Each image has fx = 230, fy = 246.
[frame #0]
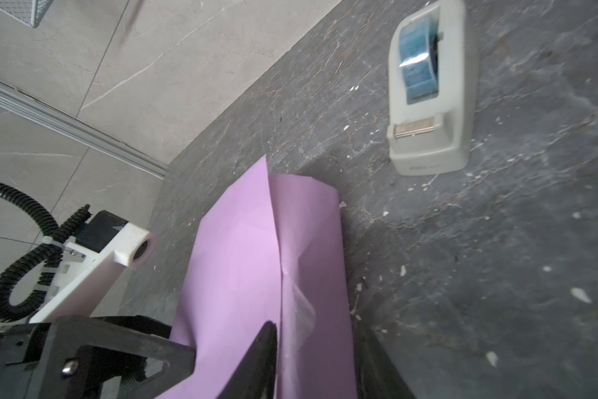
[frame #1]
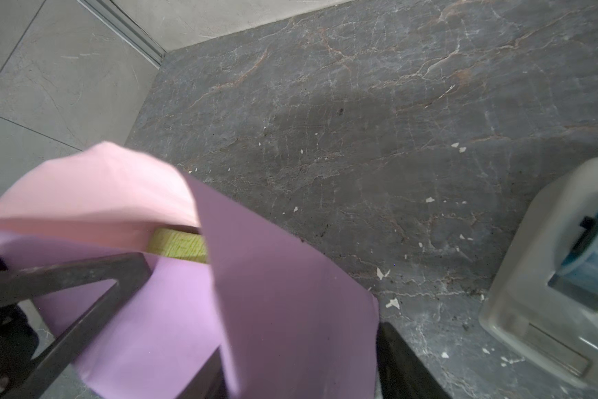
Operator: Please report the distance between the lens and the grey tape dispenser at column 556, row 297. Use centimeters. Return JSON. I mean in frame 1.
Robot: {"answer_cm": 13.2}
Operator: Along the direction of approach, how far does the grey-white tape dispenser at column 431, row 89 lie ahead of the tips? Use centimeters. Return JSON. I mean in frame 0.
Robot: {"answer_cm": 11.8}
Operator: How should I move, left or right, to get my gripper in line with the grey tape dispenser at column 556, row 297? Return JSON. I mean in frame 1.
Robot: {"answer": "right"}
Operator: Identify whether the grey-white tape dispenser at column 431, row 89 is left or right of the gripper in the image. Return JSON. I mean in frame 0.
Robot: {"answer": "right"}
